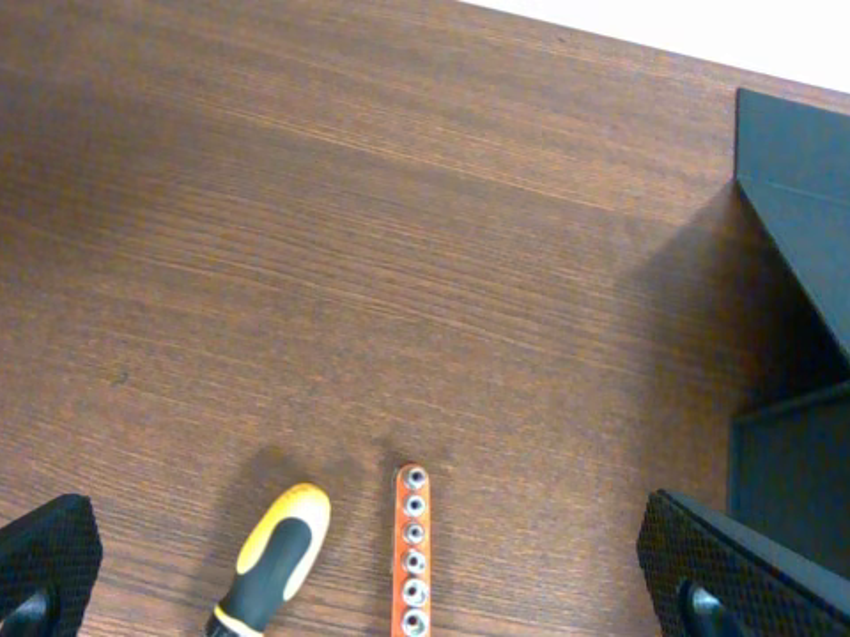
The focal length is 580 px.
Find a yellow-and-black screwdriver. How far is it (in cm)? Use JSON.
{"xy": [278, 551], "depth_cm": 24.7}
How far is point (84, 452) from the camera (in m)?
0.281
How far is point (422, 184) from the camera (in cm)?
35.6
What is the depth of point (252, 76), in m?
0.375
